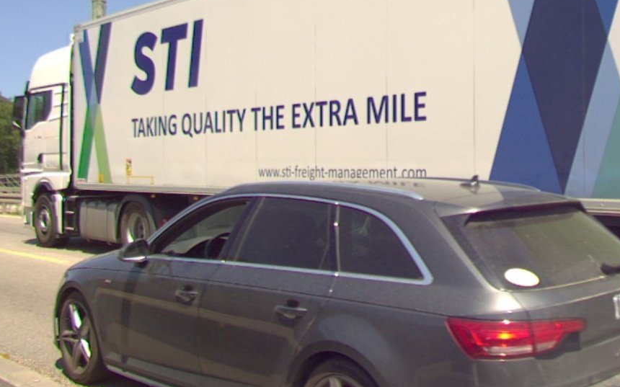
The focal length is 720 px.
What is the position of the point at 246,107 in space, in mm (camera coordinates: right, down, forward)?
(-788, -1097, 9618)

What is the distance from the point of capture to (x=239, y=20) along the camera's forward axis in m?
9.69

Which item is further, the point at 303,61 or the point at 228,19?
the point at 228,19

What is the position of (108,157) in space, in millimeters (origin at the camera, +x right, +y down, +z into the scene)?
(-3253, -603, 12792)

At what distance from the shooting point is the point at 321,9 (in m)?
8.40

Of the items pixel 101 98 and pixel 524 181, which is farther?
pixel 101 98

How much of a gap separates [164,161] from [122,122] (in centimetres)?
150

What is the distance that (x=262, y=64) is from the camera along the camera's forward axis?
9363mm

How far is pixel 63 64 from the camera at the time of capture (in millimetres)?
14703

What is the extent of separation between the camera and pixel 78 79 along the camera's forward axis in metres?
14.0

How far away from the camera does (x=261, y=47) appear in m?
9.31

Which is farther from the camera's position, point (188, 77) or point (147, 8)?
point (147, 8)

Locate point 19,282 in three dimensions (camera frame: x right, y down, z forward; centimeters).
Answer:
(-393, 118, 1104)

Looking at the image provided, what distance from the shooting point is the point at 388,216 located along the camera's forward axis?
3.33 m

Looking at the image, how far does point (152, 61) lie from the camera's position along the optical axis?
1160cm

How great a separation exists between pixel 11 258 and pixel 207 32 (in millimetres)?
6434

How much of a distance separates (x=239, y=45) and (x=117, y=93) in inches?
140

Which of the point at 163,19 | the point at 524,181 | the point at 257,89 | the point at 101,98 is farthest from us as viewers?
the point at 101,98

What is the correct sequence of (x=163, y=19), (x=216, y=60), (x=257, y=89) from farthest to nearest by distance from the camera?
(x=163, y=19) > (x=216, y=60) > (x=257, y=89)

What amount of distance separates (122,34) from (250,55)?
3693 millimetres

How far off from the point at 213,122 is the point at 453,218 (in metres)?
7.66

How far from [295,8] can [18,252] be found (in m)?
9.11

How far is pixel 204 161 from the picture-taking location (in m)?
10.5
